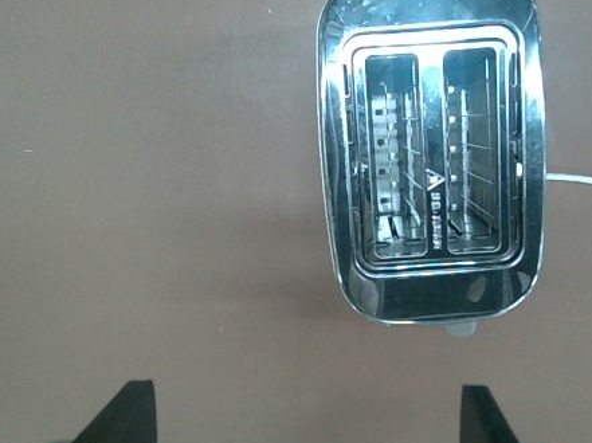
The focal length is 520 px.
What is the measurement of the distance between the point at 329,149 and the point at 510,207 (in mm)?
135

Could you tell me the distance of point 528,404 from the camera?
1.858ft

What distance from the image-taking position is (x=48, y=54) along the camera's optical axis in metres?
0.552

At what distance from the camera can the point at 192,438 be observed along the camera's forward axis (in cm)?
61.8

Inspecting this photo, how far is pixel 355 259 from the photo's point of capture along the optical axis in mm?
368

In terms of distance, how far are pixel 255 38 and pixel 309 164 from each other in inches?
5.44

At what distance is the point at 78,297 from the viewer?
1.967 feet

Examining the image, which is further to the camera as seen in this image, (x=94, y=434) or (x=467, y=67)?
(x=467, y=67)

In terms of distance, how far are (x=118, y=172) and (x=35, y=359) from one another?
240 millimetres

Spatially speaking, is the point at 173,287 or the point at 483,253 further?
the point at 173,287

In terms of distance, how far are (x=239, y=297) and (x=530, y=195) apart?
1.107ft

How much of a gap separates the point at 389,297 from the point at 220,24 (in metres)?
0.330

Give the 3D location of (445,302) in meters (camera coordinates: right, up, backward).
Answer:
(0.107, -0.058, -0.365)

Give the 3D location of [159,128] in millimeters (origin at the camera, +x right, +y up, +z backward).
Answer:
(-141, 97, -553)

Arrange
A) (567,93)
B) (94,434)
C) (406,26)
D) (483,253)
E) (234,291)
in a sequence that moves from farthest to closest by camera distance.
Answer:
1. (234,291)
2. (567,93)
3. (483,253)
4. (406,26)
5. (94,434)

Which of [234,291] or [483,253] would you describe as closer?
[483,253]

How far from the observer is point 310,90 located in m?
0.529

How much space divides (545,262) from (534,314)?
60 mm

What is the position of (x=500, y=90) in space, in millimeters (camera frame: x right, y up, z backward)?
(139, 90, -341)

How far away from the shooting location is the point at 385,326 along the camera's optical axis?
0.568 meters

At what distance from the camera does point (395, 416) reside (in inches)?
23.08

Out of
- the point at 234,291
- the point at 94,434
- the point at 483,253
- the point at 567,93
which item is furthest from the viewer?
the point at 234,291

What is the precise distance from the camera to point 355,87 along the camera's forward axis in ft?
1.143
